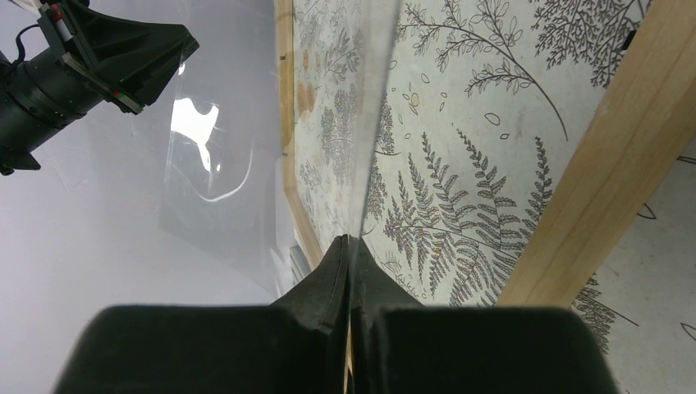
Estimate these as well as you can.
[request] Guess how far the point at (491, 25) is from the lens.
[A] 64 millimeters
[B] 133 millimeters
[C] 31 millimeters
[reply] B
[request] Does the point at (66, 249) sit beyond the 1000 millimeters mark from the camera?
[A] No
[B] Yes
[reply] A
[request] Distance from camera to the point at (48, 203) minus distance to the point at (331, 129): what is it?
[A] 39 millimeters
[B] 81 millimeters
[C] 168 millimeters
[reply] C
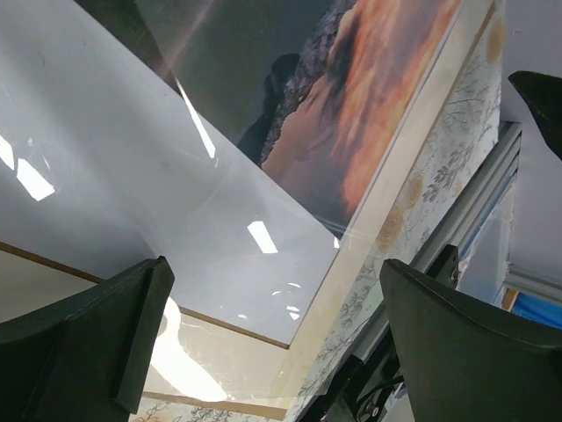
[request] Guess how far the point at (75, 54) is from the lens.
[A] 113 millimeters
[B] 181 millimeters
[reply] A
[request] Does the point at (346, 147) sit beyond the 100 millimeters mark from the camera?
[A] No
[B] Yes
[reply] B
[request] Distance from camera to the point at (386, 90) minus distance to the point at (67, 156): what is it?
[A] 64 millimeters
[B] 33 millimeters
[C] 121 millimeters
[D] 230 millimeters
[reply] C
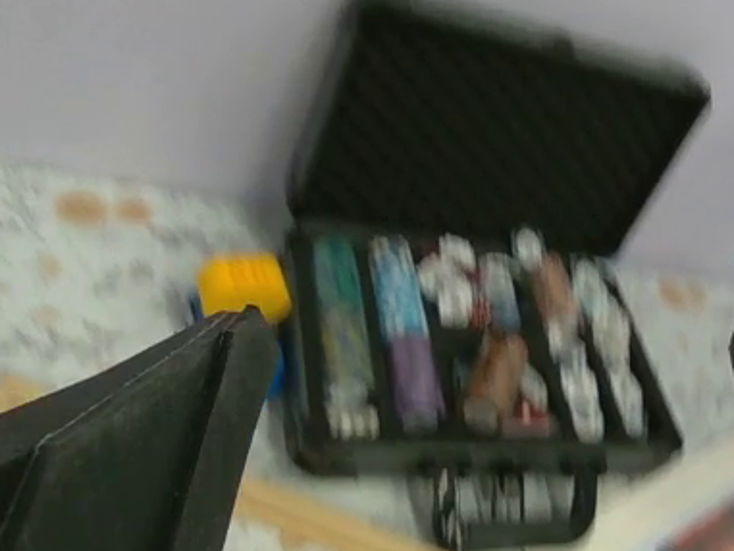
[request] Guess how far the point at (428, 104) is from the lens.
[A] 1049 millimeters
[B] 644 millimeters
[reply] B
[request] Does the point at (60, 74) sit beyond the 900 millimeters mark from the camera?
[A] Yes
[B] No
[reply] B
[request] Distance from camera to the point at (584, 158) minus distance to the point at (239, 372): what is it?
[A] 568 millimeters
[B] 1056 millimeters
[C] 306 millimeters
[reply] A
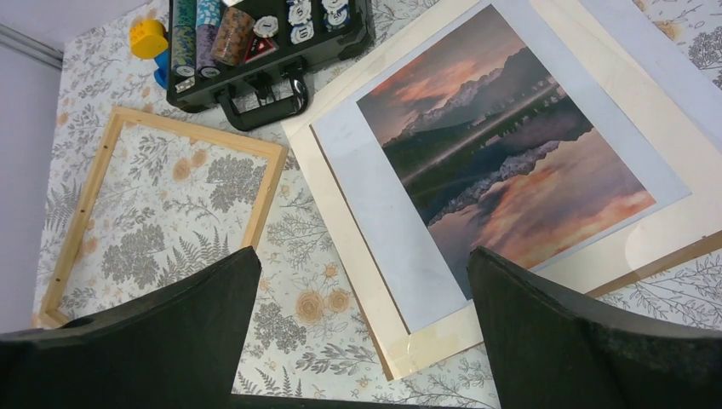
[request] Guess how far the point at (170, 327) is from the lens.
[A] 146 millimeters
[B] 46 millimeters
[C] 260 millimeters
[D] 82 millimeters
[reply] D
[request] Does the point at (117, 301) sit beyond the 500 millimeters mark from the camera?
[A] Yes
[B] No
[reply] A
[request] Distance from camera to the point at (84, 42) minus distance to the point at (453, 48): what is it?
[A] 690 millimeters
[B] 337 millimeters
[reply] B
